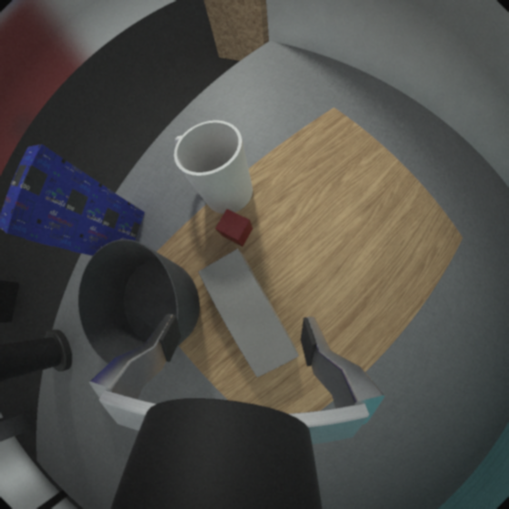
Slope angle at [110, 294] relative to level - 84°
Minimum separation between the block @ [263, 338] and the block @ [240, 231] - 1.1 cm
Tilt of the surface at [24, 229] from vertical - 0°
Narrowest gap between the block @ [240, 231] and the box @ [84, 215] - 14.3 cm
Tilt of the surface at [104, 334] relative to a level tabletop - 84°
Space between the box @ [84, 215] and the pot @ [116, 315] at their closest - 1.2 cm
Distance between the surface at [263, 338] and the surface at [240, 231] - 12.7 cm
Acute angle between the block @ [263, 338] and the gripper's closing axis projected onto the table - 60°
